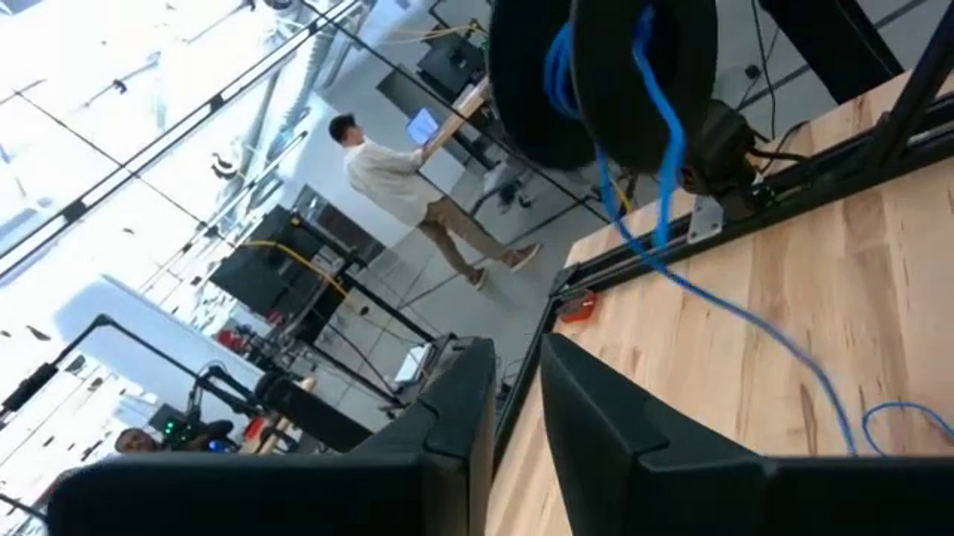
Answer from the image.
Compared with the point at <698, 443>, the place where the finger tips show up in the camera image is higher.
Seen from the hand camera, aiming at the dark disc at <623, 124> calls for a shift up.
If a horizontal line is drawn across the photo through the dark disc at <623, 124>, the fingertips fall below it.
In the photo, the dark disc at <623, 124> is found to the right of the gripper.
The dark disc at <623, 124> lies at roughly 130 millimeters from the camera.
